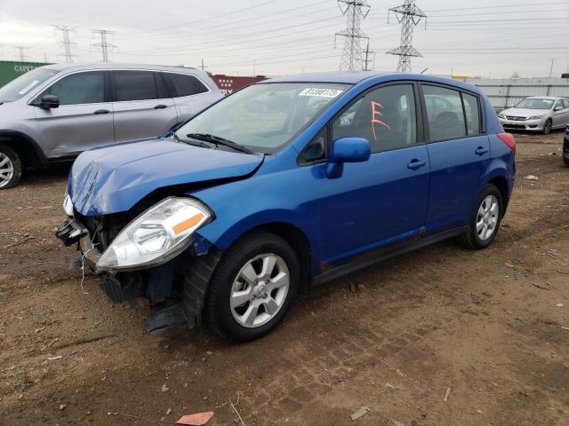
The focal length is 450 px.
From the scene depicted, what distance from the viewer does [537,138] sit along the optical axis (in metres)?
16.2

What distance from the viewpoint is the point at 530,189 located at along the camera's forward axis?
809cm

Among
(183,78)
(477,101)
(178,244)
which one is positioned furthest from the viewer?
(183,78)

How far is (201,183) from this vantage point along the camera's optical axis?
278 centimetres

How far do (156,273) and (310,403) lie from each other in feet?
3.80

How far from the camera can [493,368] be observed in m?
2.87

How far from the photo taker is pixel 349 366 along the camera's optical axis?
2832mm

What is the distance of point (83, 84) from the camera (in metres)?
7.22

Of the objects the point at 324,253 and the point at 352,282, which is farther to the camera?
the point at 352,282

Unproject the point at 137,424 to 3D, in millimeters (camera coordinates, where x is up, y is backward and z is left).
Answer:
(-1095, -2344, 760)

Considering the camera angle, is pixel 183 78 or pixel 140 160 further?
pixel 183 78

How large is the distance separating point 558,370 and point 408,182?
5.42 feet

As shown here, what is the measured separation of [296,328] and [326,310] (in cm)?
38

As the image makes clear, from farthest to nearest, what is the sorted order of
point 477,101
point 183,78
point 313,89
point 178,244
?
point 183,78, point 477,101, point 313,89, point 178,244

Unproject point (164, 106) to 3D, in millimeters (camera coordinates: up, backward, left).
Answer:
(1840, -7863, 2087)

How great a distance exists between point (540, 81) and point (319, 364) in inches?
1344

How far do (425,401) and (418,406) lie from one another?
62 mm

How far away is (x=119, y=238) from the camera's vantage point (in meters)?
2.61

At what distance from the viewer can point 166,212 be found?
8.61 ft

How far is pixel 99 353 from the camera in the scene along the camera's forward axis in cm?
292

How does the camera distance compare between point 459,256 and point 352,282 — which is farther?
point 459,256

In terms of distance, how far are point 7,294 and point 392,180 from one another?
10.5ft

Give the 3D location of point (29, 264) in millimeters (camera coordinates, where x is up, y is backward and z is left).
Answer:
(-482, -4203, 2358)
